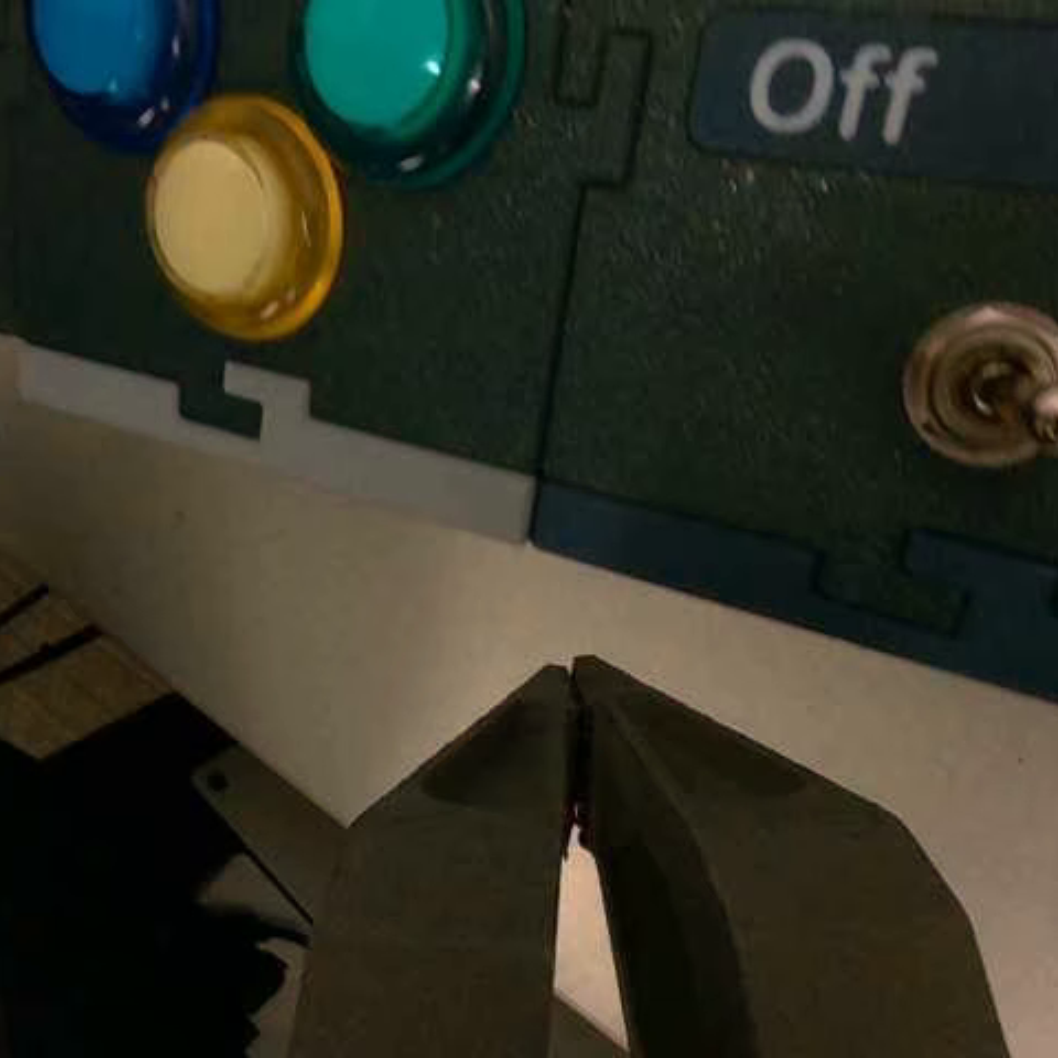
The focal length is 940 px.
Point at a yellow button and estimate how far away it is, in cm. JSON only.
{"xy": [241, 212], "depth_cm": 12.3}
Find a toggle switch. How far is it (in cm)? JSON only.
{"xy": [995, 397], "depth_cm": 9.1}
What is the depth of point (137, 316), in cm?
14.5
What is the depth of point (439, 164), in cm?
11.4
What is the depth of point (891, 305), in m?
0.098
